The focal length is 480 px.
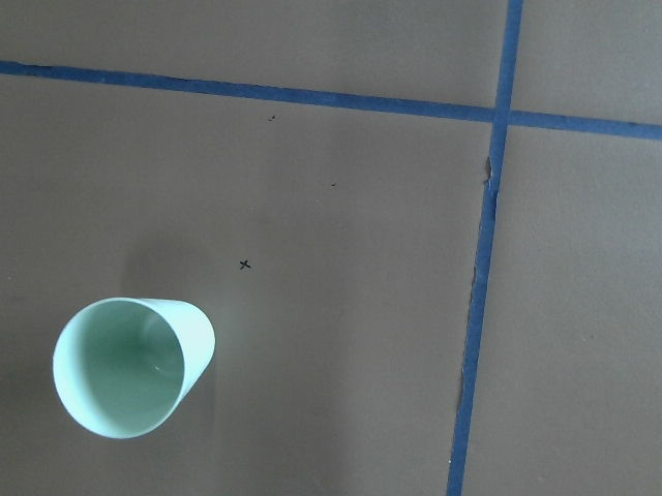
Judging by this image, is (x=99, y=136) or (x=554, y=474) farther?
(x=99, y=136)

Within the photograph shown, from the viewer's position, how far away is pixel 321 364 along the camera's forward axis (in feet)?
1.10

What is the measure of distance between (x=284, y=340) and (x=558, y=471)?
0.678 feet

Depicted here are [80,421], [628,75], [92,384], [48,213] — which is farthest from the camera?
[48,213]

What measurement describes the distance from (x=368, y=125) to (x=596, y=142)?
15.5 cm

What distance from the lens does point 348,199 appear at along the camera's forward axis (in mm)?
336

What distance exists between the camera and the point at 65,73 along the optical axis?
351mm

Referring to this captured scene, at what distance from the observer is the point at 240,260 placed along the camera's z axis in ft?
1.12

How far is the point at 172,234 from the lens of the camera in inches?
13.57

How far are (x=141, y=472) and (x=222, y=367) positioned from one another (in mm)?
97

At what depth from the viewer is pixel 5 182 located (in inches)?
13.92

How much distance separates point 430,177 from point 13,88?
31.3 cm

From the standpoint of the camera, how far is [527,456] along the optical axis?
1.069ft

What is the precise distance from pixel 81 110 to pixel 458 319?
1.020ft

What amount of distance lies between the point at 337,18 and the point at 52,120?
221 millimetres

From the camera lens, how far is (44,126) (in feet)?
1.15

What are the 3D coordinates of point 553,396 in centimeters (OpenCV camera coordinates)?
(15.1, 10.2, 32.5)

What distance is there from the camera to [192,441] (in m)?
0.34

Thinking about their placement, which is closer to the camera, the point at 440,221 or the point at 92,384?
the point at 92,384

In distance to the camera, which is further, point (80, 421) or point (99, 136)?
point (99, 136)

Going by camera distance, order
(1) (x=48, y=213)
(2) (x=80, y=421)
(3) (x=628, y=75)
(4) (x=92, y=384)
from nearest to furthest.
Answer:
1. (2) (x=80, y=421)
2. (4) (x=92, y=384)
3. (3) (x=628, y=75)
4. (1) (x=48, y=213)

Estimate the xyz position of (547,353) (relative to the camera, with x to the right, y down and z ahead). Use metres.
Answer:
(0.147, 0.073, 0.326)

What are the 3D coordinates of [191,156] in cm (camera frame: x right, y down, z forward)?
(-10.1, -6.5, 34.4)
